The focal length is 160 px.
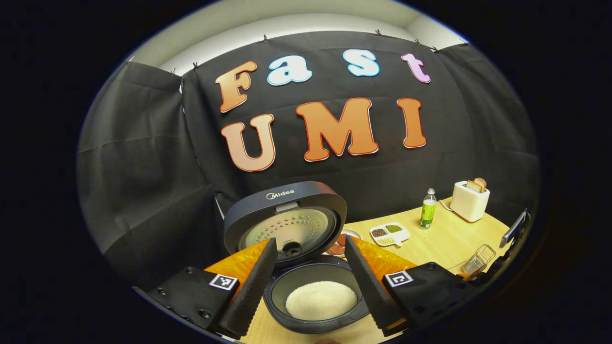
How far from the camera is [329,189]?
0.231 m

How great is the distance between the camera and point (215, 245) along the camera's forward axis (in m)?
0.802

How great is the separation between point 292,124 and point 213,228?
882 mm

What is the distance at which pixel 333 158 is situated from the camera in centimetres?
74.6

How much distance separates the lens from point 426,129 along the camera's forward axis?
2.129ft

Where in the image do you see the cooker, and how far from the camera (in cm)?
[305, 269], 31.4 cm

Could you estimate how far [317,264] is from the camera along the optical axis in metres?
0.312

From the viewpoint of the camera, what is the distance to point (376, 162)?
2.372 ft

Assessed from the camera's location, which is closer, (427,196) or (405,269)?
(405,269)

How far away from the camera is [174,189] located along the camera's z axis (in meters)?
0.581

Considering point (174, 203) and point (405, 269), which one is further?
point (174, 203)

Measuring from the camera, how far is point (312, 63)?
2.162 feet

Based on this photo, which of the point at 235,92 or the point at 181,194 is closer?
the point at 181,194

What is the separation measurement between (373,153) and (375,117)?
211 mm

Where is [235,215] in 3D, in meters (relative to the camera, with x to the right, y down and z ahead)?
(-0.095, 0.067, 0.186)

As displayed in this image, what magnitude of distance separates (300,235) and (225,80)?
3.455ft

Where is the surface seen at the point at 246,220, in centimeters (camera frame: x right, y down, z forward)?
(-7.9, 7.3, 18.5)

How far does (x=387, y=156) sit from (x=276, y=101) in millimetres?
662
